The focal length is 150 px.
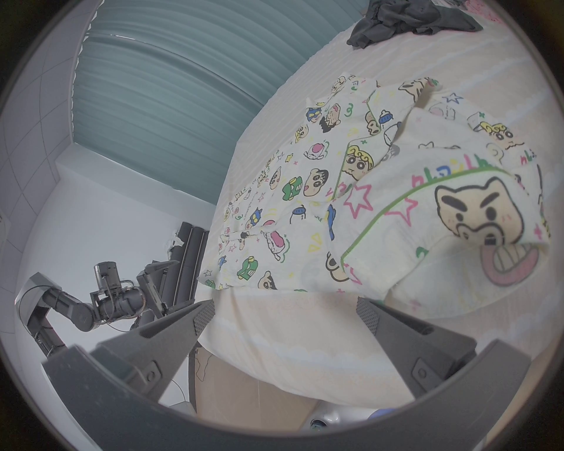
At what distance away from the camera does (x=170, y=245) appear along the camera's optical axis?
5.775 ft

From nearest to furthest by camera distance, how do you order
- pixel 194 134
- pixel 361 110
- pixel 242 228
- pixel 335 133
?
pixel 361 110
pixel 335 133
pixel 242 228
pixel 194 134

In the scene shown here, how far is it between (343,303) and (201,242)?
219.5 centimetres

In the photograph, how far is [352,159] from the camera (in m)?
0.157

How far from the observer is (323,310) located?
0.136 m

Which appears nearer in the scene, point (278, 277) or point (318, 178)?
point (278, 277)

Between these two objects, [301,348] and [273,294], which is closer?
[301,348]

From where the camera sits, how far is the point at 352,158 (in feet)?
0.519

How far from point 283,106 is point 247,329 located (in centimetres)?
78.2

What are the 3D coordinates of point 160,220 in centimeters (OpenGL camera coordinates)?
(-167.8, 8.0, -176.1)

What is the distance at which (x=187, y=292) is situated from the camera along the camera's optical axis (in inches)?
62.58

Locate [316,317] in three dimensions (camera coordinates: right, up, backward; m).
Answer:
(0.036, -0.093, -0.139)

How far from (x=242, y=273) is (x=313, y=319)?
5.90 inches

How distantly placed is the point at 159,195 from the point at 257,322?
2367 millimetres

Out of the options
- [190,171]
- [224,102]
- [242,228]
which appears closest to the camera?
[242,228]

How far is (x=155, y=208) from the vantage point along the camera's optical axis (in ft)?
5.517

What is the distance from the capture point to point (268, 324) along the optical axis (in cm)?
18.5

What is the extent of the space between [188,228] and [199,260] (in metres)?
0.486

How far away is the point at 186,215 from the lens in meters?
1.974

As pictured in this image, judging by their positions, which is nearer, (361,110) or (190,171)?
(361,110)

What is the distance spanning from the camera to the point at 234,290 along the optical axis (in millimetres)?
287

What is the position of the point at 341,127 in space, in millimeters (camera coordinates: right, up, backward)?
(96, 157, -209)

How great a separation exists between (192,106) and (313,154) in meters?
1.688
